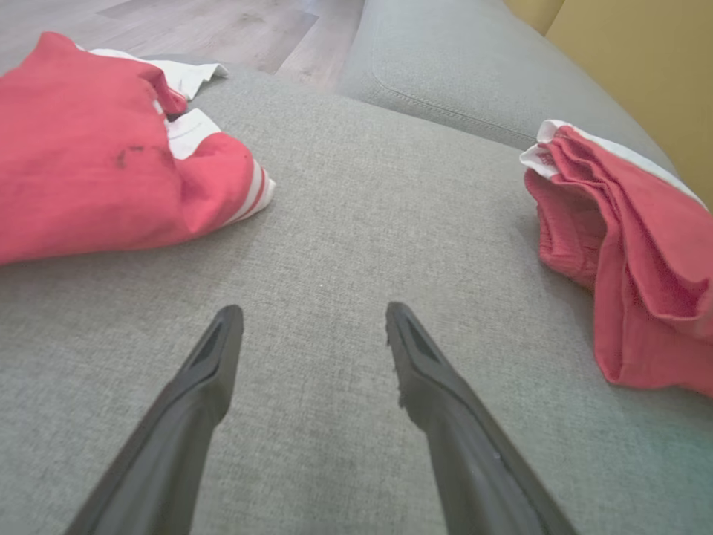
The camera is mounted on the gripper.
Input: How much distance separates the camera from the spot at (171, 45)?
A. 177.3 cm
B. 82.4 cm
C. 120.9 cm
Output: C.
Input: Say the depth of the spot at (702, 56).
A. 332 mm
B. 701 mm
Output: B.
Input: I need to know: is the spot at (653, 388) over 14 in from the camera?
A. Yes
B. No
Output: B.
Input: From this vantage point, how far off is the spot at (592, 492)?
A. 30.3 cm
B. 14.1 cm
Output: B.
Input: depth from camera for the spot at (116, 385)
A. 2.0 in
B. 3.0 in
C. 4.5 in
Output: C.
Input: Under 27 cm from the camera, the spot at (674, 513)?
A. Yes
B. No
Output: A.
